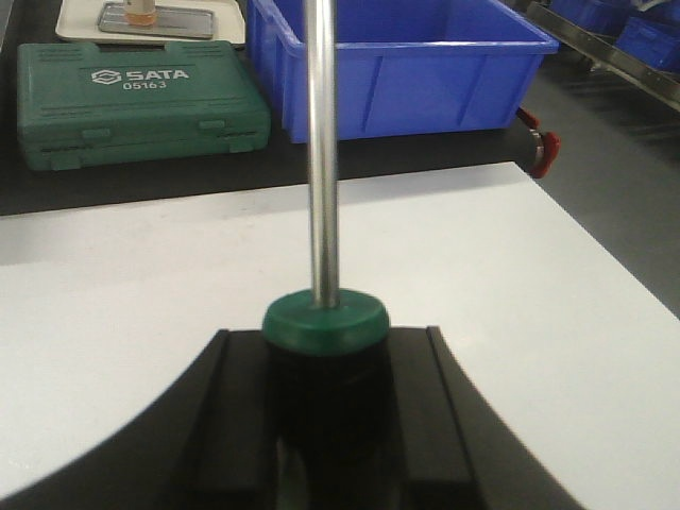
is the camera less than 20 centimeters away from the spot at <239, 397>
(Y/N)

Y

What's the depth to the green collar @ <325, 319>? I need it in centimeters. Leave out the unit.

11

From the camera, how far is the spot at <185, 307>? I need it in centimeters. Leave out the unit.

64

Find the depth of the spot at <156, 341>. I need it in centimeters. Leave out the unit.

60

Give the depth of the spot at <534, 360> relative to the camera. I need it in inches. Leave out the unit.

26

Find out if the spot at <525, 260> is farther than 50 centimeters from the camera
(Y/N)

Y

